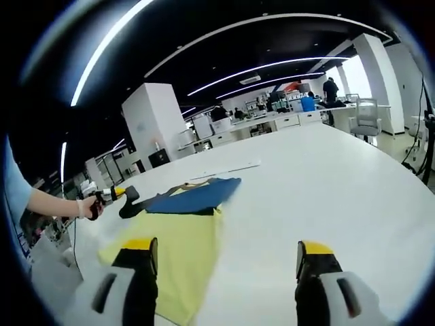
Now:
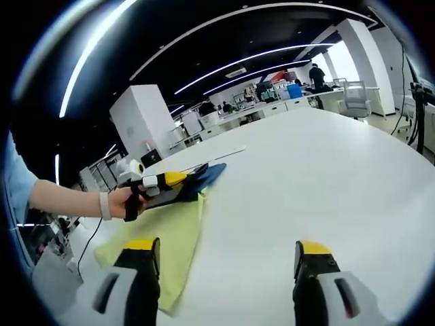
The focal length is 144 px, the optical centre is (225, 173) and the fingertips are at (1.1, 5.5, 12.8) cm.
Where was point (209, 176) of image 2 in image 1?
[224, 191]
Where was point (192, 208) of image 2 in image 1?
[206, 222]
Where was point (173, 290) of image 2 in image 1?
[190, 308]
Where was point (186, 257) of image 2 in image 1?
[203, 270]
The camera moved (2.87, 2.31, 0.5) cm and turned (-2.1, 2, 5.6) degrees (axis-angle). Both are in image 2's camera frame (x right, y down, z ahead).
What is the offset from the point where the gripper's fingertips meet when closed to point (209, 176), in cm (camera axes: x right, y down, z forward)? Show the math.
Same point in image 1: (224, 191)
Lens distortion: too large to triangulate
Depth by eye ≈ 37.6 cm
Right of the camera ≈ -4.3 cm
Down from the camera ≈ 1.0 cm
From the fingertips = (right, down, depth) - fingertips = (-4.3, 1.0, 37.6) - (1.1, 5.5, 12.8) = (-5.4, -4.5, 24.8) cm
Between the fingers? no
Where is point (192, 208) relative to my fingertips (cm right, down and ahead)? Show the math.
Same point in image 1: (206, 222)
Lens distortion: too large to triangulate
Depth by eye ≈ 27.4 cm
Right of the camera ≈ -6.6 cm
Down from the camera ≈ 7.1 cm
From the fingertips = (right, down, depth) - fingertips = (-6.6, 7.1, 27.4) - (1.1, 5.5, 12.8) = (-7.7, 1.6, 14.6) cm
Between the fingers? no
